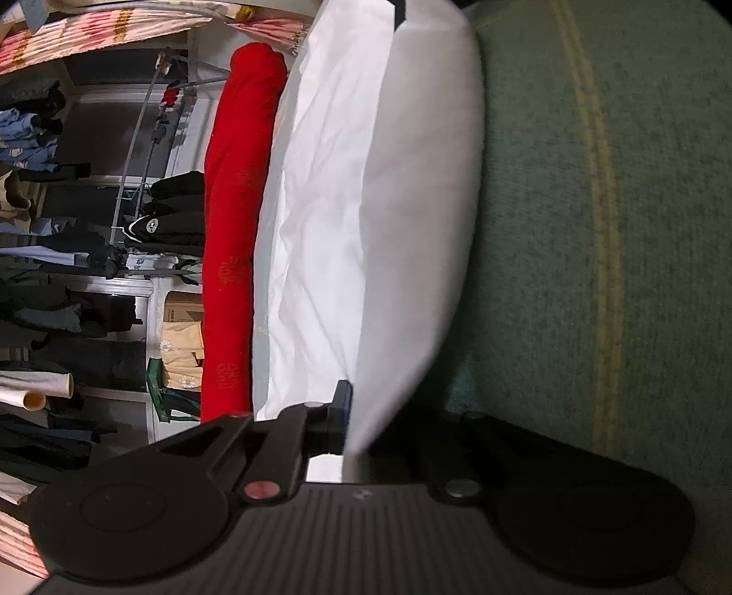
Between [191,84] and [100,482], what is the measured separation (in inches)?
99.28

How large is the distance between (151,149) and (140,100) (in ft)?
1.85

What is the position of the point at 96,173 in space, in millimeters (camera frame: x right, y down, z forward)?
(-1870, -953, 1711)

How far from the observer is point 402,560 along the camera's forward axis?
0.05m

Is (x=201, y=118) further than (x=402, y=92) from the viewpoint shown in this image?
Yes

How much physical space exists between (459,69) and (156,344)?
2.35 metres

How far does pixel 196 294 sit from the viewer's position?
1698 mm

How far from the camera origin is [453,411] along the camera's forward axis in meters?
0.11

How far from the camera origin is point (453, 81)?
86 mm

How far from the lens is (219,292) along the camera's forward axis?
0.60 m

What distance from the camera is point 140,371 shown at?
6.316 ft

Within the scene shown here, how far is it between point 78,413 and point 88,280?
893 mm

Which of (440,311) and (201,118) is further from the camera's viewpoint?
(201,118)

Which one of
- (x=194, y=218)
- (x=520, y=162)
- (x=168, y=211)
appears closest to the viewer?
(x=520, y=162)

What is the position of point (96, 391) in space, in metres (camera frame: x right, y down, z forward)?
(-1.809, 0.559, 1.755)

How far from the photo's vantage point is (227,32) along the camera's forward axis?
1303 mm

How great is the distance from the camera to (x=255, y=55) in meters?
0.61

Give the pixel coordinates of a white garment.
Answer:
[347,219]
